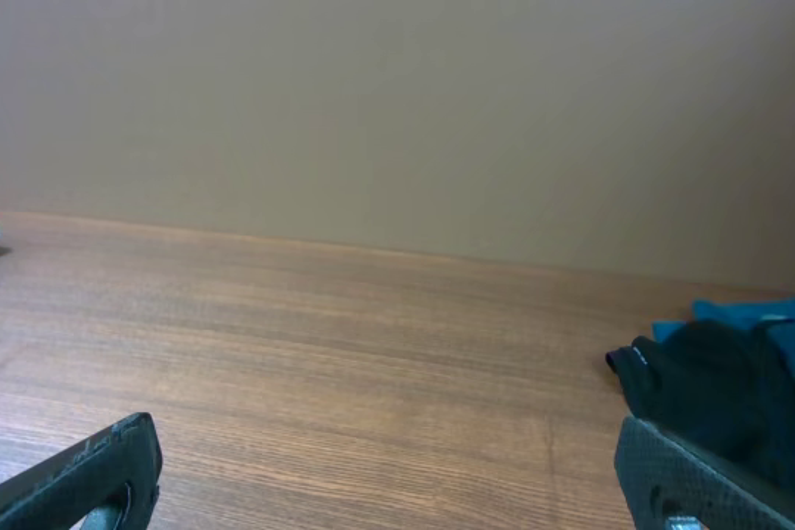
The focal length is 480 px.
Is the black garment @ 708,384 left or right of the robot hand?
right
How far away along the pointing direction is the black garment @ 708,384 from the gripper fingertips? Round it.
0.24 m
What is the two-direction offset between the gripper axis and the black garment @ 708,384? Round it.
right: 0.25 m; down: 0.18 m
